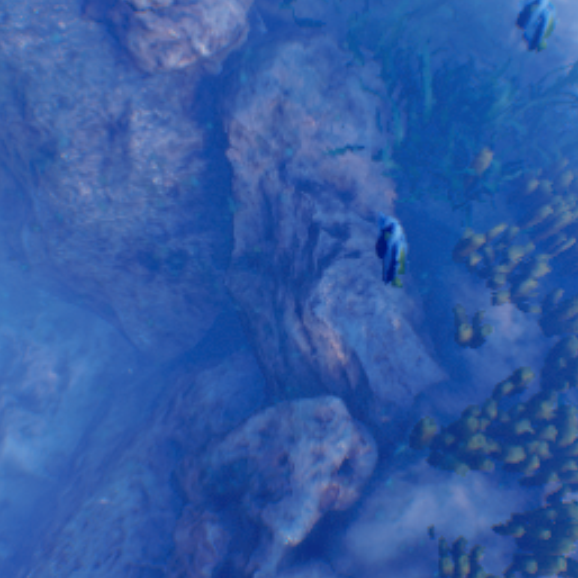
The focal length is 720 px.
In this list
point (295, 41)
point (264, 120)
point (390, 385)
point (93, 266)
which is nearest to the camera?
point (390, 385)

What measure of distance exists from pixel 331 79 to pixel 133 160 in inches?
111

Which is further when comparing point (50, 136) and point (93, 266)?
point (93, 266)

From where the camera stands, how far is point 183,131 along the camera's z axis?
9396 mm

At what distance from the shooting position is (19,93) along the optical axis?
9204 millimetres

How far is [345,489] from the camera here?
24.8ft

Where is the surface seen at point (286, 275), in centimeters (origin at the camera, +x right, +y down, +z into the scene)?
(-2, -17, 846)

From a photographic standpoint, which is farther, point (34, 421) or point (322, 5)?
point (34, 421)

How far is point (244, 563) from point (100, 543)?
90.7 inches

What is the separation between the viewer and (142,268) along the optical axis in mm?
10340

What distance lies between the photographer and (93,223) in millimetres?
10006

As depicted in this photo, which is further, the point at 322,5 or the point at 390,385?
the point at 322,5

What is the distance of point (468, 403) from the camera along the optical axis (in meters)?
7.45

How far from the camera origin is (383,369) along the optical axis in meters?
7.98

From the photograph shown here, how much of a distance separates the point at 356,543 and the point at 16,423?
6.27 metres

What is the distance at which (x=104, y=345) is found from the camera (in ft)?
40.1

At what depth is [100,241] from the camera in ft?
33.4

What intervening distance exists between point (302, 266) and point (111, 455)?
13.4 feet

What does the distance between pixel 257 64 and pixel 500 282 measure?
156 inches

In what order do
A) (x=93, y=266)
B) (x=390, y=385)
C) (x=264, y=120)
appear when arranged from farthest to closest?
1. (x=93, y=266)
2. (x=264, y=120)
3. (x=390, y=385)

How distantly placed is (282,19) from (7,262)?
20.2 feet

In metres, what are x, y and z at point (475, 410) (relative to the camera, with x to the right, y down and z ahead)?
(1.99, 1.28, 7.67)

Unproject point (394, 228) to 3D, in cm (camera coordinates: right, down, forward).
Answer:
(93, -54, 626)
